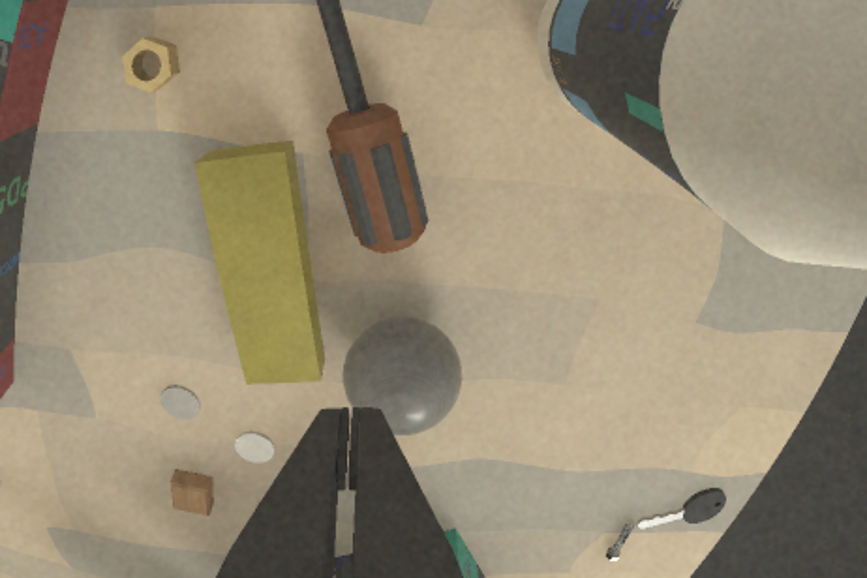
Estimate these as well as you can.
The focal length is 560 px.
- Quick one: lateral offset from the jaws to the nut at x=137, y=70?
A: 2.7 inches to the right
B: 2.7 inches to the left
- B
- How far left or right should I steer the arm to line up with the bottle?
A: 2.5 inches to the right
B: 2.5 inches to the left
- A
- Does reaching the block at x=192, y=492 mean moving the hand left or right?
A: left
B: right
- A
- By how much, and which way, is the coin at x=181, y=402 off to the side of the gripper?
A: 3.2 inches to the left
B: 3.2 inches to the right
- A
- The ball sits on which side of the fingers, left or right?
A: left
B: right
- B
